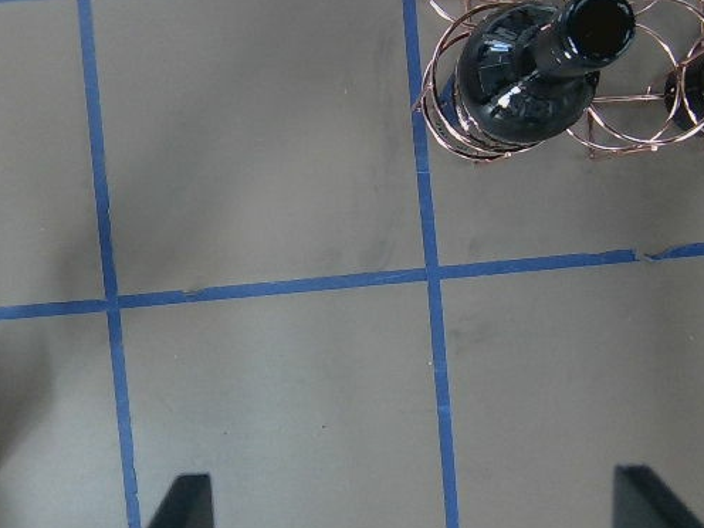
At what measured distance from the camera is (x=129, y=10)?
0.49m

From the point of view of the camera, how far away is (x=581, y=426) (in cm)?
50.3

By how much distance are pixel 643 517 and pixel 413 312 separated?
1.212ft

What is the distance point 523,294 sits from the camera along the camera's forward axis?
49.6 cm

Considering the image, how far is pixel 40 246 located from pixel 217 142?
0.16m

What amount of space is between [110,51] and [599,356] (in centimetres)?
43.5

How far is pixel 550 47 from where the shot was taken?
0.835ft

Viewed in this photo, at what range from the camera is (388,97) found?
0.49 m

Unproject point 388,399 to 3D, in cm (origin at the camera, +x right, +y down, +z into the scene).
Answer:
(2.8, 10.3, 50.5)

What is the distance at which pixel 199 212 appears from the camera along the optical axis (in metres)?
0.50

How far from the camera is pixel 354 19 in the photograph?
0.48m

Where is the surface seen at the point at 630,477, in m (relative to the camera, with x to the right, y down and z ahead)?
(0.058, 0.045, 0.138)

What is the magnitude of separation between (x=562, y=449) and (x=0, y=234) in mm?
458

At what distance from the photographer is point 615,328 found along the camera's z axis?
19.54 inches

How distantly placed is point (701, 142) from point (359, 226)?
0.26m

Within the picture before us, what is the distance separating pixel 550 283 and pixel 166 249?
291 millimetres

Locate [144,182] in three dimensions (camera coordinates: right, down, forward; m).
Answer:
(-0.157, -0.062, 0.496)

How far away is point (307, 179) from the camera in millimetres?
493
